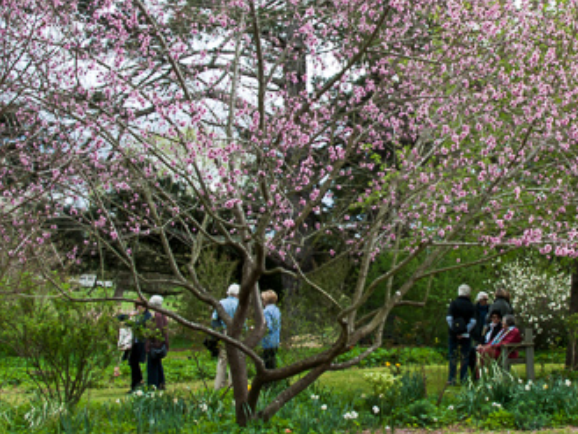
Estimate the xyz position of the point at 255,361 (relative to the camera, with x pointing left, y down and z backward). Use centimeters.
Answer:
(26, 118, -746)

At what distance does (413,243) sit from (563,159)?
71.3 inches

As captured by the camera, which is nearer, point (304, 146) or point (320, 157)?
point (304, 146)

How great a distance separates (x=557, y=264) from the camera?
40.3ft

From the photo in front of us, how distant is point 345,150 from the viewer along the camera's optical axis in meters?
7.41

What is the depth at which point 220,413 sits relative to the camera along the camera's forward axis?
26.0 feet

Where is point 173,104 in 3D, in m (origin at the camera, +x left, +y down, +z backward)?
(0.82, -0.82, -6.50)

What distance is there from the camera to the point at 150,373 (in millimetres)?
11149

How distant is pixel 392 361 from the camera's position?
617 inches

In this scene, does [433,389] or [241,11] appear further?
[433,389]

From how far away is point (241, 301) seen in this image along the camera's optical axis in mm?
7390

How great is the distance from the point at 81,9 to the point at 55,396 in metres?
3.74

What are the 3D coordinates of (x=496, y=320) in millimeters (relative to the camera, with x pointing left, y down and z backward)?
(-2598, 1299, -10904)

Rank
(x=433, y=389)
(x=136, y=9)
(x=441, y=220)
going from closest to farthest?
(x=136, y=9)
(x=441, y=220)
(x=433, y=389)

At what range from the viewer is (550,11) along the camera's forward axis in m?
8.29

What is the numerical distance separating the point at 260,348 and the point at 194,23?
12.9ft

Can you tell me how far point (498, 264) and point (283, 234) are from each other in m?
9.37

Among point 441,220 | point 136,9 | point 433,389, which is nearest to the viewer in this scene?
point 136,9

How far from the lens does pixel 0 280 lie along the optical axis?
302 inches

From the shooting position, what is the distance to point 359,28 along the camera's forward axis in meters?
7.73

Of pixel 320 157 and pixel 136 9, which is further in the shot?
pixel 320 157

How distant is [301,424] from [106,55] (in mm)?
3404

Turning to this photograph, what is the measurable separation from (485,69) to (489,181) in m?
1.01
